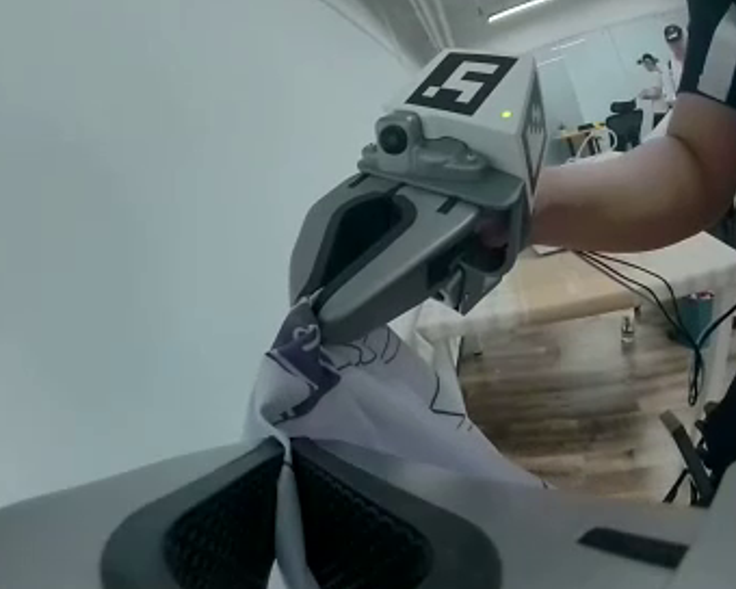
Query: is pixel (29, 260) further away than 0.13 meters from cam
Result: Yes
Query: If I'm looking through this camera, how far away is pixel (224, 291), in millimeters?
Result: Roughly 490 millimeters
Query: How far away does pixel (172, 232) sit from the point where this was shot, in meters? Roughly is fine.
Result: Roughly 0.41 meters
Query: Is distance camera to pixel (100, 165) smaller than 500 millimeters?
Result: Yes
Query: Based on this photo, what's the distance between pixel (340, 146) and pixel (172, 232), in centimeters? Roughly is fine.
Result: Roughly 76 centimeters
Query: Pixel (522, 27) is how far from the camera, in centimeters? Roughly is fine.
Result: Roughly 456 centimeters
